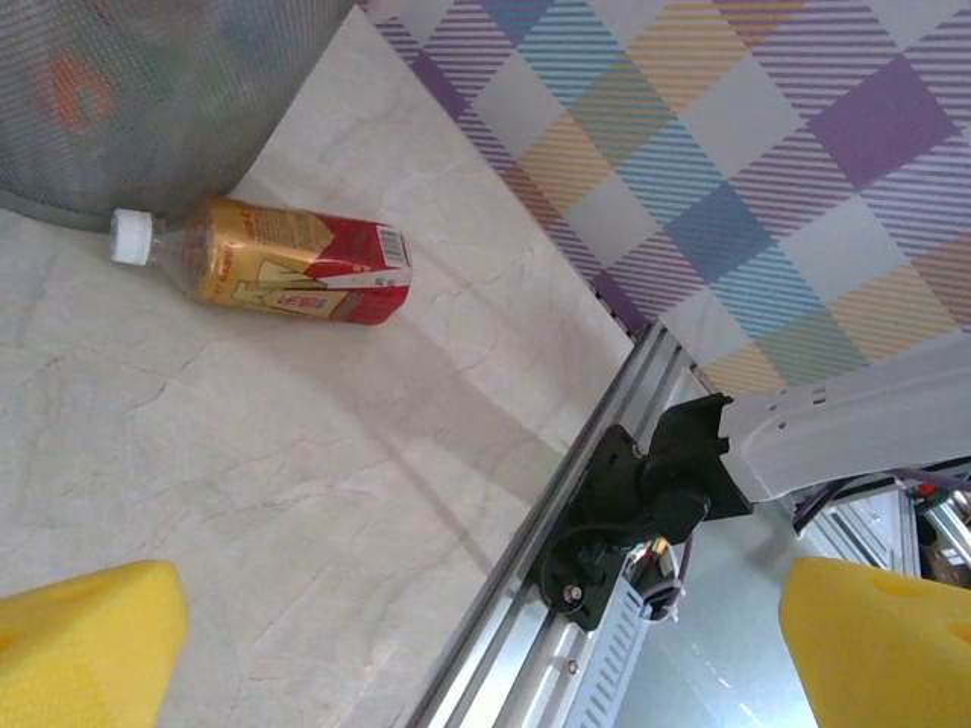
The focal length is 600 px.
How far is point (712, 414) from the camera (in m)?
0.43
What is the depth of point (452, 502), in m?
0.44
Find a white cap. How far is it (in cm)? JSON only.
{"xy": [129, 223], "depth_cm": 32.9}
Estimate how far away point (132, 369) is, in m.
0.34
